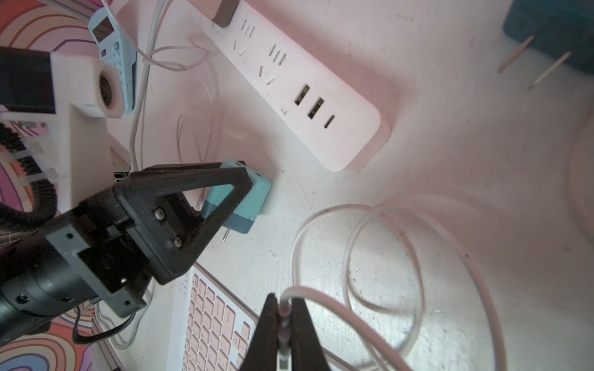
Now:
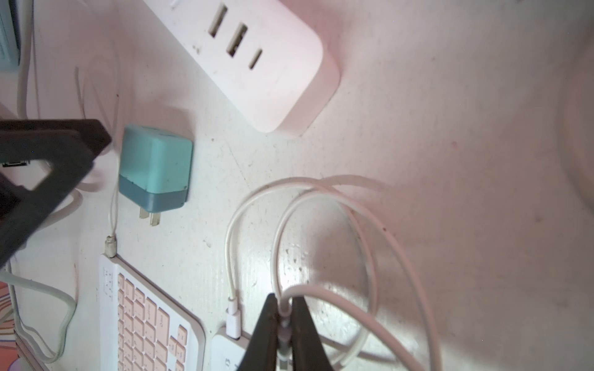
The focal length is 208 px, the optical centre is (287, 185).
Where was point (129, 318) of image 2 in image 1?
[199, 313]
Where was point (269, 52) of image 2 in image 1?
[340, 117]
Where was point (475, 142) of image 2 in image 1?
[506, 184]
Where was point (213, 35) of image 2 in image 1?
[297, 103]
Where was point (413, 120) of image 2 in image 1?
[452, 165]
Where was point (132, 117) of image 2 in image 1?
[218, 152]
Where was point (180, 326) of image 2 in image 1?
[244, 322]
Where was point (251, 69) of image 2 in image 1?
[325, 127]
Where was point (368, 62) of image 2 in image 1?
[413, 121]
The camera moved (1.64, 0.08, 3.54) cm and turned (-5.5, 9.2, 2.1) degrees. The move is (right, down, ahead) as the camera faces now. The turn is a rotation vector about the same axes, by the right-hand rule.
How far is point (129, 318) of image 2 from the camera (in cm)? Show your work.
Match in image 1: (199, 313)
Lens distortion: small, but non-square pixels can throw off triangulation
Estimated depth: about 20.3 cm
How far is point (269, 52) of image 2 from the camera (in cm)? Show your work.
Match in image 1: (340, 117)
Lens distortion: small, but non-square pixels can throw off triangulation
Estimated depth: about 8.1 cm
